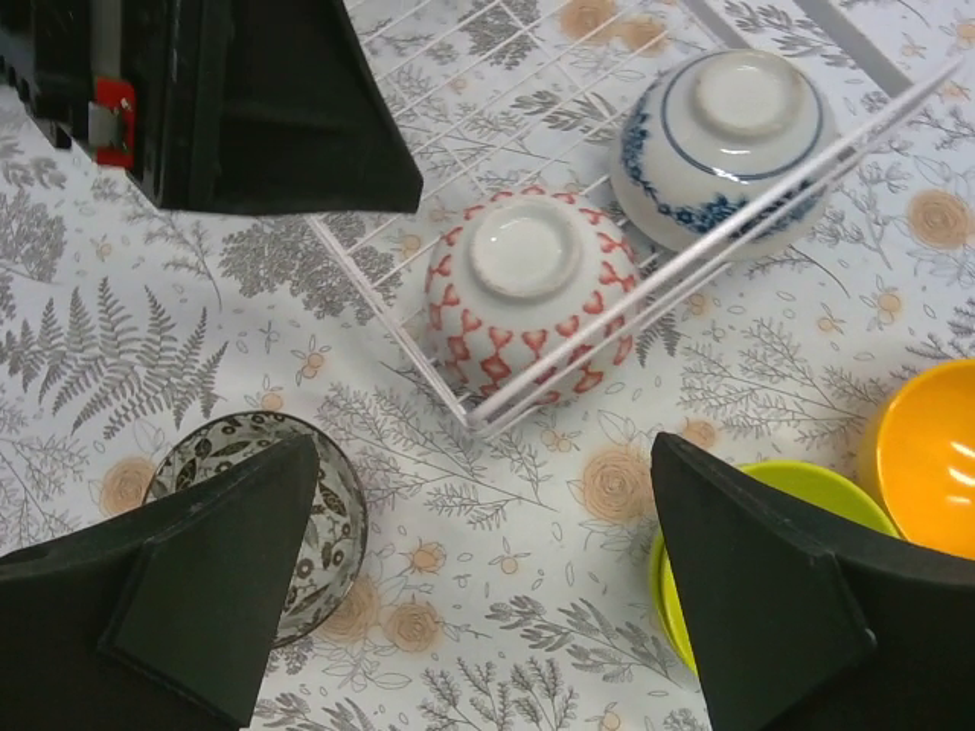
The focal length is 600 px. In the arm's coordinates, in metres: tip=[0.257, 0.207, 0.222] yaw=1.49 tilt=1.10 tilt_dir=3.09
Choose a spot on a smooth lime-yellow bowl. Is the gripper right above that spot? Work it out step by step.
Smooth lime-yellow bowl: pixel (803, 480)
Where the gripper would land: (508, 483)
Error right in the picture ≈ 0.140 m
Error up in the picture ≈ -0.001 m
Picture right, in the arm's axes = (cos(yaw), sin(yaw)) = (cos(1.49), sin(1.49)) = (0.081, 0.997)
Picture up, in the arm's axes = (-sin(yaw), cos(yaw)) = (-0.997, 0.081)
Move = error right * picture right + error up * picture up = 0.140 * (0.081, 0.997) + (-0.001) * (-0.997, 0.081) = (0.012, 0.139) m
Goal = tip + move = (0.257, 0.207) + (0.012, 0.139) = (0.269, 0.346) m
Distance to move = sqrt(0.012^2 + 0.139^2) = 0.140 m
Lined up (within 0.02 m)? 0.140 >= 0.02, so no
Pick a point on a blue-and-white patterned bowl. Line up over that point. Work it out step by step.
Blue-and-white patterned bowl: pixel (725, 122)
Where the gripper would land: (508, 483)
Error right in the picture ≈ 0.104 m
Error up in the picture ≈ 0.160 m
Picture right, in the arm's axes = (cos(yaw), sin(yaw)) = (cos(1.49), sin(1.49)) = (0.081, 0.997)
Picture up, in the arm's axes = (-sin(yaw), cos(yaw)) = (-0.997, 0.081)
Move = error right * picture right + error up * picture up = 0.104 * (0.081, 0.997) + 0.160 * (-0.997, 0.081) = (-0.151, 0.117) m
Goal = tip + move = (0.257, 0.207) + (-0.151, 0.117) = (0.106, 0.324) m
Distance to move = sqrt((-0.151)^2 + 0.117^2) = 0.191 m
Already lined up (within 0.02 m)? 0.191 >= 0.02, so no
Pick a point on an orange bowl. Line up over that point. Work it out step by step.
Orange bowl: pixel (916, 456)
Where the gripper would land: (508, 483)
Error right in the picture ≈ 0.228 m
Error up in the picture ≈ 0.014 m
Picture right, in the arm's axes = (cos(yaw), sin(yaw)) = (cos(1.49), sin(1.49)) = (0.081, 0.997)
Picture up, in the arm's axes = (-sin(yaw), cos(yaw)) = (-0.997, 0.081)
Move = error right * picture right + error up * picture up = 0.228 * (0.081, 0.997) + 0.014 * (-0.997, 0.081) = (0.005, 0.228) m
Goal = tip + move = (0.257, 0.207) + (0.005, 0.228) = (0.262, 0.435) m
Distance to move = sqrt(0.005^2 + 0.228^2) = 0.228 m
Already lined up (within 0.02 m)? 0.228 >= 0.02, so no
